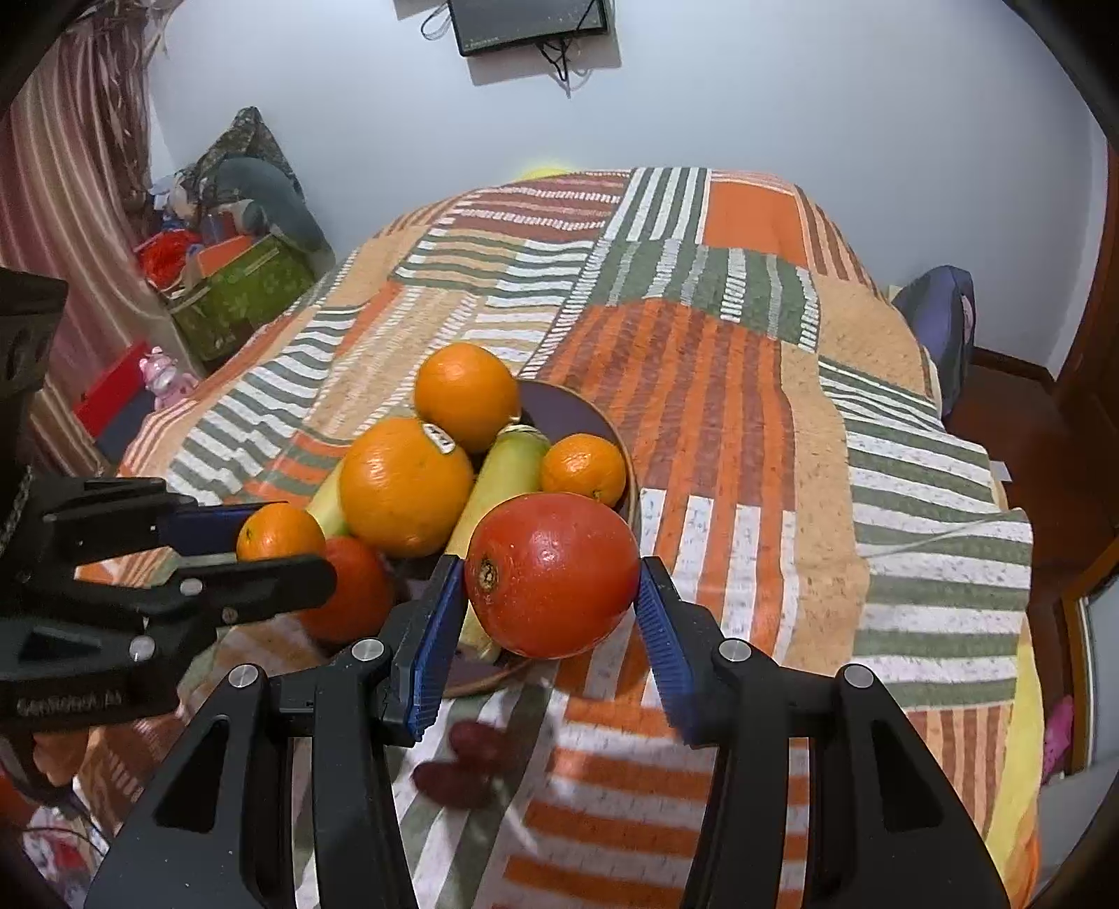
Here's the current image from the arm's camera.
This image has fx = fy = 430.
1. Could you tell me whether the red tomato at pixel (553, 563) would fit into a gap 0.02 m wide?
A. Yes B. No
B
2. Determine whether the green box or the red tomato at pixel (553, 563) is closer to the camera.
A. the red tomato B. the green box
A
